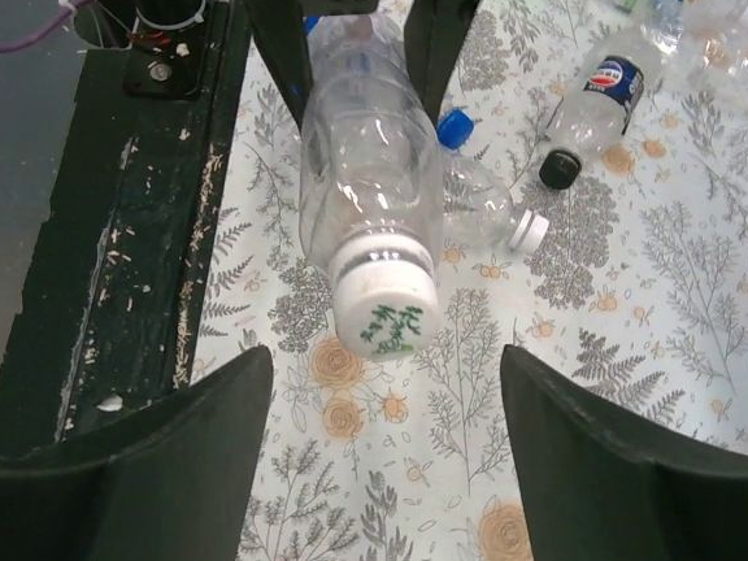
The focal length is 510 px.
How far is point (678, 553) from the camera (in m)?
0.06
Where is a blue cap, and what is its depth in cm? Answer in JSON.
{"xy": [456, 127], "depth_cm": 41.3}
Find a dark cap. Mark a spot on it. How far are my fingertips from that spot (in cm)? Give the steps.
Where the fingertips would meet: pixel (386, 358), depth: about 14.9 cm
Dark cap: pixel (562, 166), depth: about 41.3 cm
Forward = object depth - fingertip depth = 41.3 - 14.9 = 26.4 cm
Right of the fingertips: about 14.1 cm
Down from the fingertips: about -12.1 cm
Straight-line distance = sqrt(forward^2 + right^2 + down^2) = sqrt(26.4^2 + 14.1^2 + (-12.1)^2) = 32.3 cm
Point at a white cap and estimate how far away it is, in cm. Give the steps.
Location: (386, 305)
Opposite edges: (378, 233), (392, 359)
Apparent size = sqrt((392 - 378)^2 + (359 - 233)^2) = 127 px
Actual size: about 3.6 cm
Depth = focal length * actual size / apparent size = 510 * 3.6 / 127 = 14.5 cm
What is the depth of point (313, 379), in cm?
38.0
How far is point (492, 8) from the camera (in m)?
0.52
